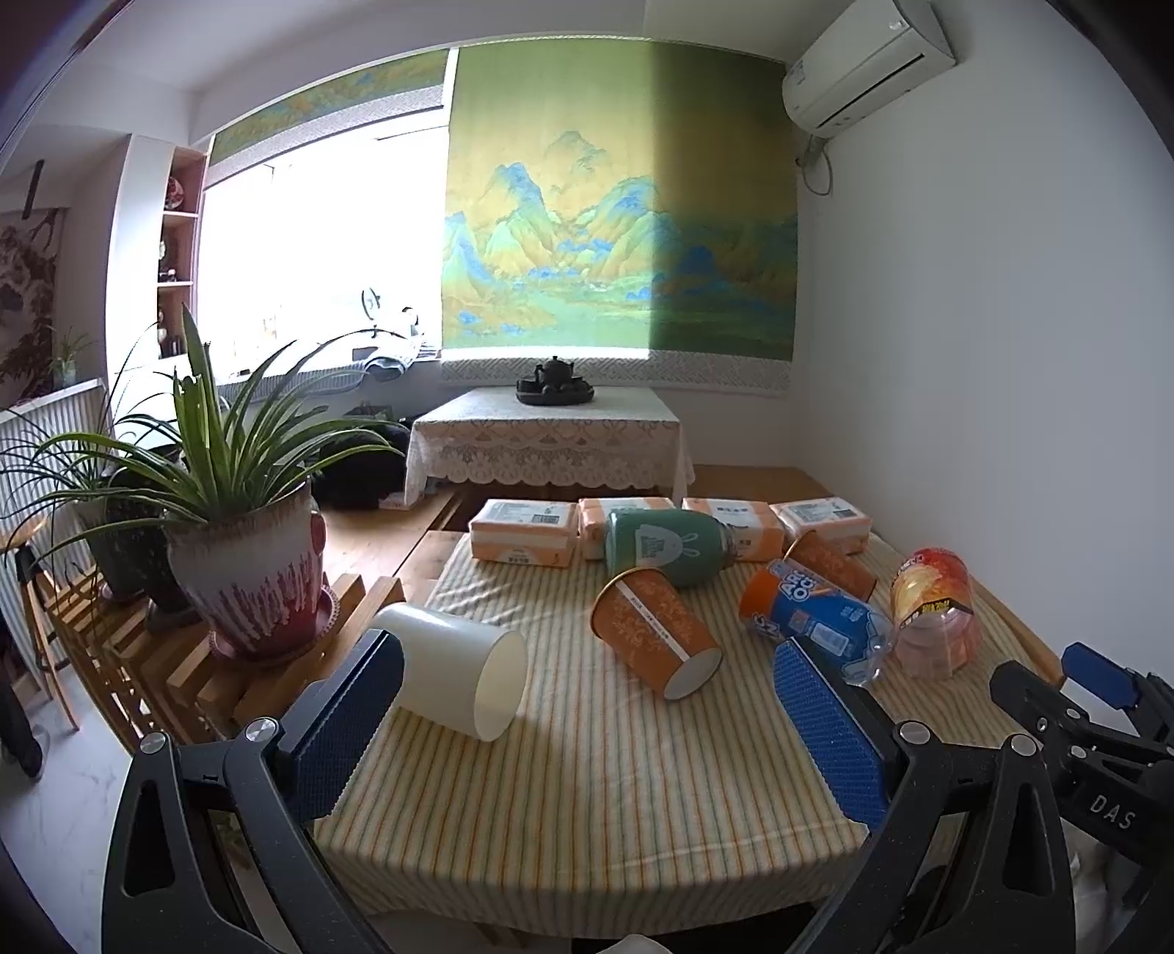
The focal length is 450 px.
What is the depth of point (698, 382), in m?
1.761
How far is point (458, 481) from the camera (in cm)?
118.9
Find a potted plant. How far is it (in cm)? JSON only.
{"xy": [238, 518], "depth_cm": 25.9}
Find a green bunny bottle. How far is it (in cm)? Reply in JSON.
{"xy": [687, 544], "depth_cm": 40.5}
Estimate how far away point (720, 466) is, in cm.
187.5
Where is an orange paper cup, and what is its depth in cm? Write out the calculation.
Location: (642, 617)
Edges: (622, 660), (686, 608)
Size in the image = sqrt((686 - 622)^2 + (660 - 608)^2) = 82 px
True size ≈ 5.8 cm
Distance = focal length * true size / size in the image = 450 * 5.8 / 82 = 31.8 cm
